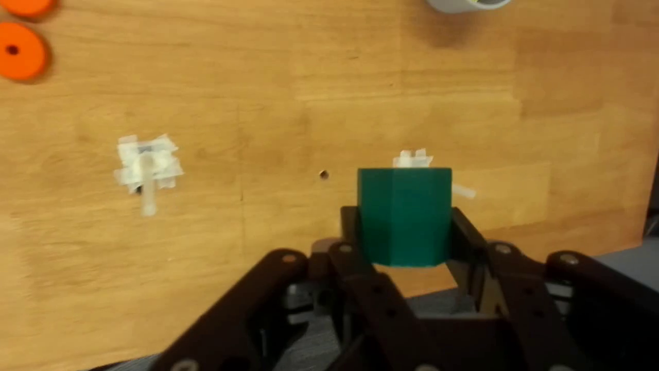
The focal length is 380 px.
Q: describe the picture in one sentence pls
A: A dark gripper holds a green block above a wooden tabletop with bits of white tape, round orange objects at the top left and part of a whitish object at the top edge.
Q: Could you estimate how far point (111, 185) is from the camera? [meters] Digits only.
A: 0.300
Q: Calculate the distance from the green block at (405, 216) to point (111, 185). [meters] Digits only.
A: 0.255
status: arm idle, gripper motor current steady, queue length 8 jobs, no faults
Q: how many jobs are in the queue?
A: 8 jobs
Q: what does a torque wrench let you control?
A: How tightly a fastener is turned
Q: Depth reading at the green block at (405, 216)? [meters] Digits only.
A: 0.145
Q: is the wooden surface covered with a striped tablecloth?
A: No, the wood is bare apart from some bits of tape.
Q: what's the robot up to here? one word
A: Grasping
